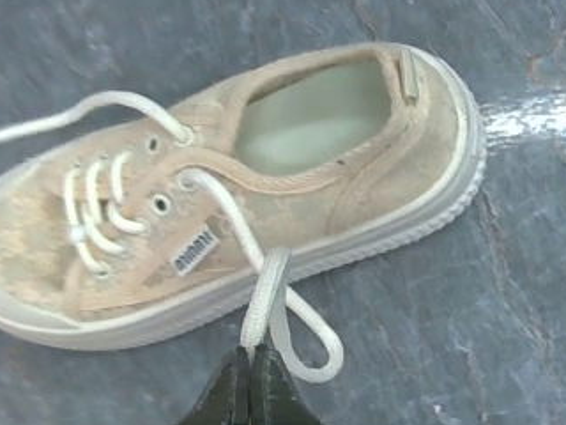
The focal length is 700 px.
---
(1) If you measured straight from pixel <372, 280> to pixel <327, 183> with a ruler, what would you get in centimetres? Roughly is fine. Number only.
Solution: 8
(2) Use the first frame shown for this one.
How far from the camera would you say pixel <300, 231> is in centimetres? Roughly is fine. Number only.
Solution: 26
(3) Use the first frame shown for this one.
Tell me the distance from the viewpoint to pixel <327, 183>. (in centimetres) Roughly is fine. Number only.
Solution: 24
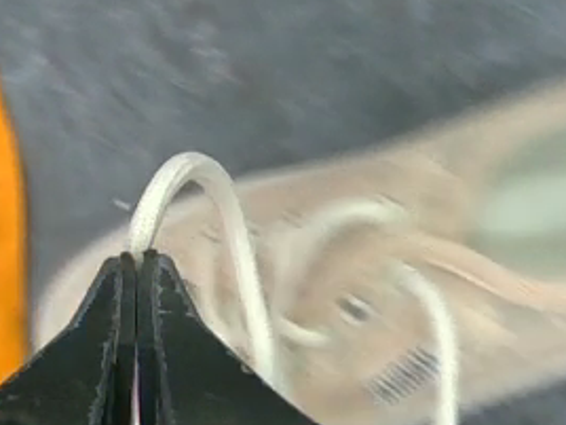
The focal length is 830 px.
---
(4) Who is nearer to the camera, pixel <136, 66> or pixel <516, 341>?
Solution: pixel <516, 341>
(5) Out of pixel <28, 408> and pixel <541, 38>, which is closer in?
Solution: pixel <28, 408>
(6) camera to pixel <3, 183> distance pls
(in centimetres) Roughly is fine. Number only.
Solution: 34
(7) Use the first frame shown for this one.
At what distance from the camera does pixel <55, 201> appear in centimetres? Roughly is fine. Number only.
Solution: 32
